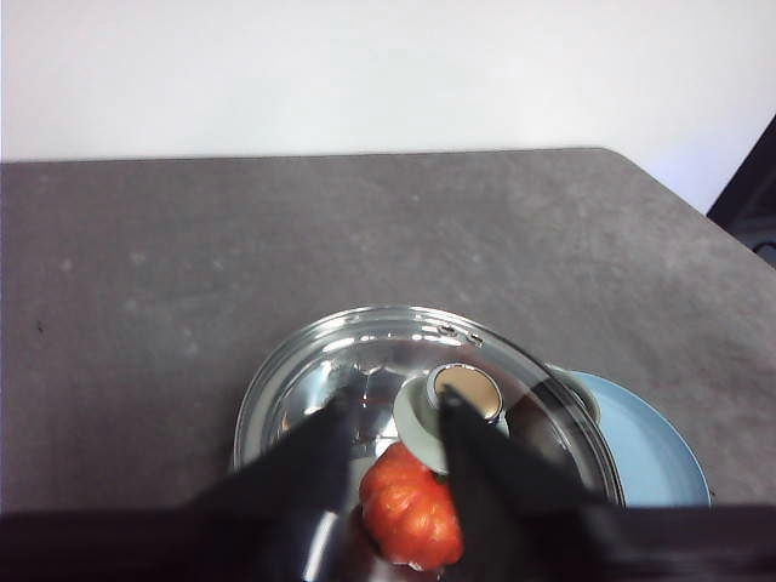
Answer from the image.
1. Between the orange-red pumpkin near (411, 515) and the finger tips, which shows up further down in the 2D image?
In the 2D image, the orange-red pumpkin near (411, 515) appears further down.
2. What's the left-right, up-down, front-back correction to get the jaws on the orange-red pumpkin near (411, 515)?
It's 0.9 cm to the right, 17.2 cm down and 15.0 cm forward.
